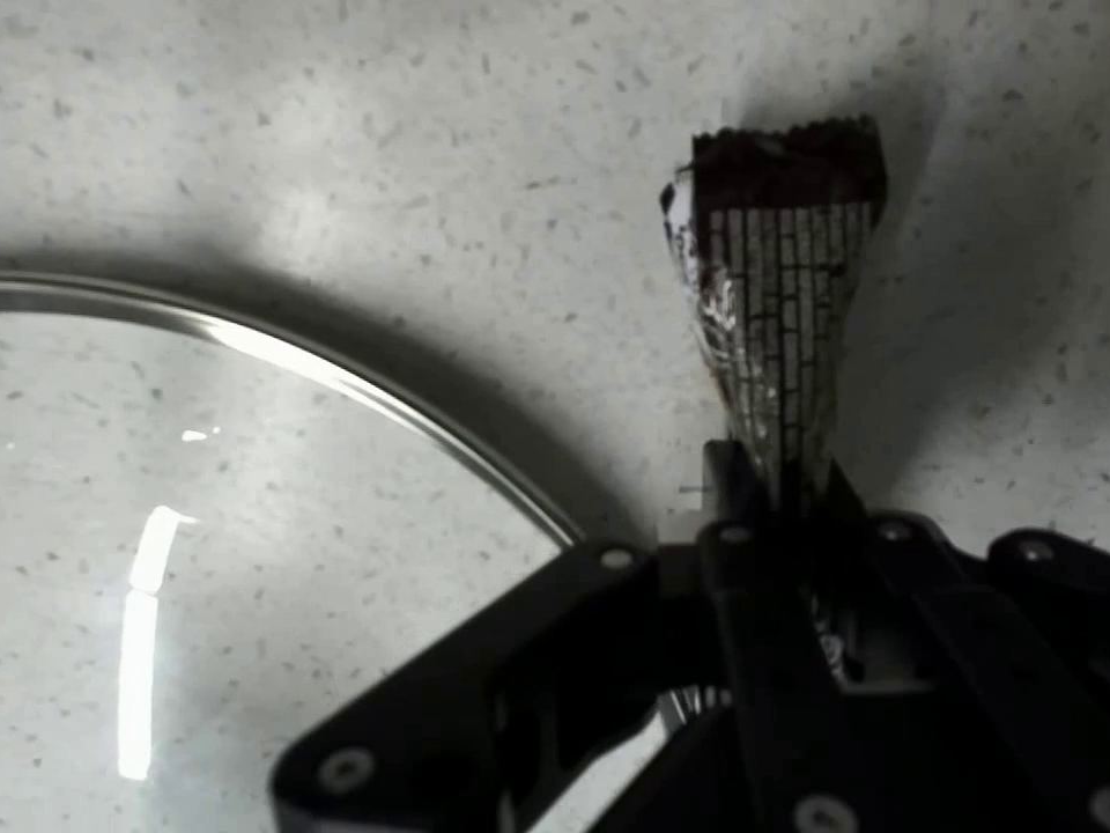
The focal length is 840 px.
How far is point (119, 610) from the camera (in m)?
0.199
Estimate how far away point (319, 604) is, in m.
0.196
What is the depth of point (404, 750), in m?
0.086
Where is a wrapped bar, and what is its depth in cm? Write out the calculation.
Location: (786, 278)
Endpoints: (767, 131), (804, 502)
Apparent size = √((804 − 767)² + (502 − 131)²) = 373 px
Real size ≈ 6.1 cm
Depth = focal length × real size ÷ apparent size = 840 × 6.1 ÷ 373 = 13.7 cm
